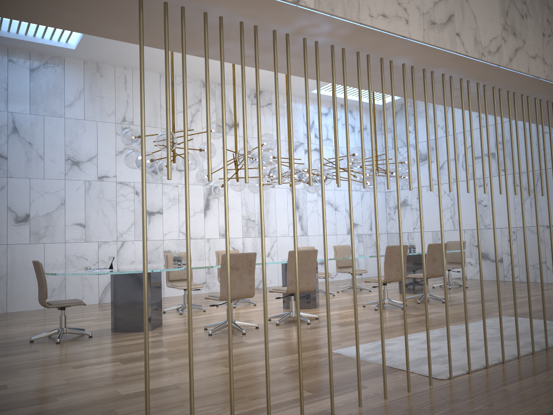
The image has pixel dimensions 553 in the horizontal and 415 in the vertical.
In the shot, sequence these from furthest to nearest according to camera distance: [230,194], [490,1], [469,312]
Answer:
[230,194] > [469,312] > [490,1]

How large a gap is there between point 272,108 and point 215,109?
65.7 inches

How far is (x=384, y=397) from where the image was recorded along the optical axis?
332 cm

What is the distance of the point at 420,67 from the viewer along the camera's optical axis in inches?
155

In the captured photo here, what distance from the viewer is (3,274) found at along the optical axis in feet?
28.8

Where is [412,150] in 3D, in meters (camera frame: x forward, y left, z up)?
(13.63, -3.88, 1.62)

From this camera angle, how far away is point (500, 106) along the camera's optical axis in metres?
4.41

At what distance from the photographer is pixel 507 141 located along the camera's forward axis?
11287mm

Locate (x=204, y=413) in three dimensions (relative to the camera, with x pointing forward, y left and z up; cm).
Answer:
(317, 47, -136)

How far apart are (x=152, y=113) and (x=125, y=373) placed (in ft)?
24.4

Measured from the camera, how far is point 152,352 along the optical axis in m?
5.07

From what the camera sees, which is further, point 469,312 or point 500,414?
point 469,312

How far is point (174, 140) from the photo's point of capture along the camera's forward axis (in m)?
6.40

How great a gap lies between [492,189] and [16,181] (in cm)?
834

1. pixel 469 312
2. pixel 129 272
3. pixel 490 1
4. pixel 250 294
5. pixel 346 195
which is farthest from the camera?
pixel 346 195

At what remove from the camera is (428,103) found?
519 inches

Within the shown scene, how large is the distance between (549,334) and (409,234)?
8621 millimetres

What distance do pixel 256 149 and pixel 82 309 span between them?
5.59m

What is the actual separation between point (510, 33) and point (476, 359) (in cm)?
283

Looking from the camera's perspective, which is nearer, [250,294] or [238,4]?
[238,4]

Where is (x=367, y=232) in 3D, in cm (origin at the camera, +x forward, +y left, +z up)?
(1396, -265, -73)

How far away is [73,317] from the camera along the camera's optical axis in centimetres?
788

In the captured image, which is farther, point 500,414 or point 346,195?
point 346,195
